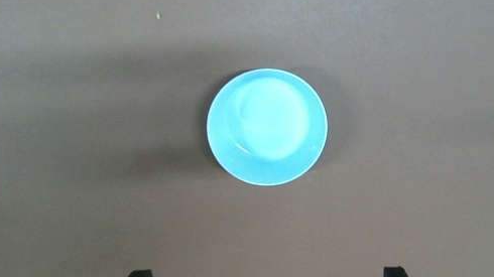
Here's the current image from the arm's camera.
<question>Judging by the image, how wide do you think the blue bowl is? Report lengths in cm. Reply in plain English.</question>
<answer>The width of the blue bowl is 12.4 cm.</answer>
